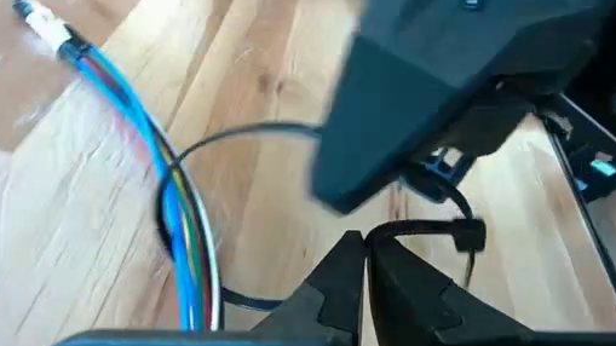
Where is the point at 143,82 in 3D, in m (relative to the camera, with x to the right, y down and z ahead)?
(-0.079, -0.043, 0.193)

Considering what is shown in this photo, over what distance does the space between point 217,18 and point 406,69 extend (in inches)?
7.38

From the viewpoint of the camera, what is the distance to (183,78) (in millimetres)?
207

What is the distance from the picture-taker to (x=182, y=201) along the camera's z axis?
0.535ft

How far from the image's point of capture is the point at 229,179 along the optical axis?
18.7cm

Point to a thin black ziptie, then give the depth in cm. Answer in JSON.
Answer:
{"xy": [225, 134], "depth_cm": 20.0}

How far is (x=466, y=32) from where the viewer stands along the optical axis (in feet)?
0.321

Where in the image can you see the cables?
(180, 211)

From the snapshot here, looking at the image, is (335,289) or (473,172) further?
(473,172)

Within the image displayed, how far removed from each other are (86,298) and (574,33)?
0.165 meters

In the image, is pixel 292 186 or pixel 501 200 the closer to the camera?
pixel 292 186

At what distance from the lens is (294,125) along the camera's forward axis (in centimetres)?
23.0

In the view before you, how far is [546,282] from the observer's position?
10.71 inches

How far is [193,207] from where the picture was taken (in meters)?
0.166

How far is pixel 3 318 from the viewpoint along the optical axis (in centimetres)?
11.8

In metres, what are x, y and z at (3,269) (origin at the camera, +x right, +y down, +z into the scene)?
(-0.095, 0.030, 0.125)

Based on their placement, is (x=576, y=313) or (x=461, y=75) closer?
(x=461, y=75)

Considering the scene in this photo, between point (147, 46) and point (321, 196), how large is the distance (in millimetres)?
160

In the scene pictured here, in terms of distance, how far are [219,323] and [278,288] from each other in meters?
0.031
